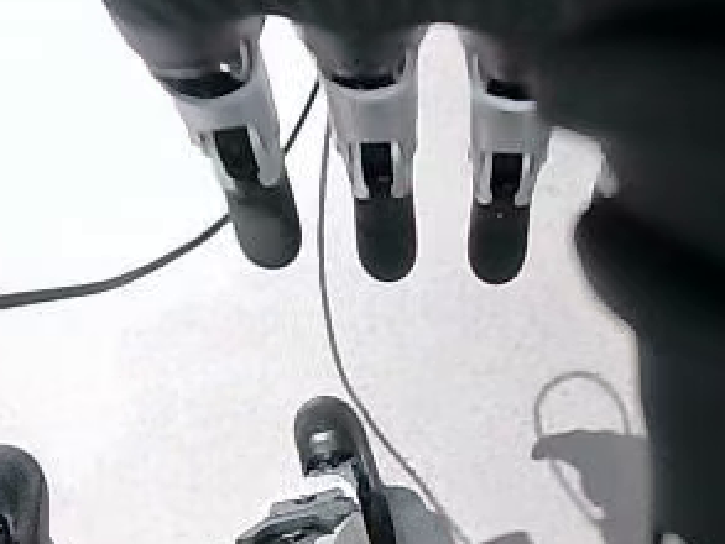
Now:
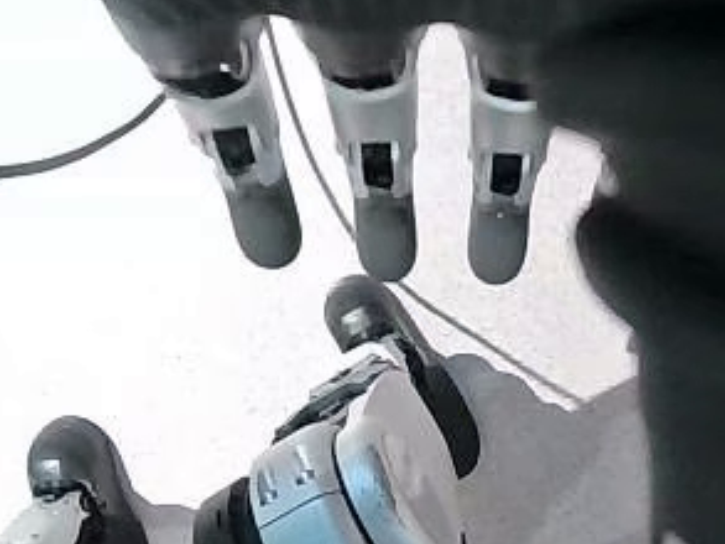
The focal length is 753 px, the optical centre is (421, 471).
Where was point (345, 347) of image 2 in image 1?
[307, 465]
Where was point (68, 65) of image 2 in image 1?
[120, 138]
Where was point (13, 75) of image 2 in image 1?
[65, 128]
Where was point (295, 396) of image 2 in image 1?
[237, 486]
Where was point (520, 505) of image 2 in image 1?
out of view
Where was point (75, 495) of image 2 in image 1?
out of view
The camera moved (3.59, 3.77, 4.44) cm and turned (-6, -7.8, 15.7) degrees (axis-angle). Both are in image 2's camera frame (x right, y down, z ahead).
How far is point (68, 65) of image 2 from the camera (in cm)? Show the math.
Match in image 1: (120, 138)
Lens distortion: too large to triangulate
Depth by eye ≈ 60.1 cm
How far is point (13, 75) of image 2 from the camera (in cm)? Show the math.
Match in image 1: (65, 128)
Lens distortion: too large to triangulate
Depth by eye ≈ 60.4 cm
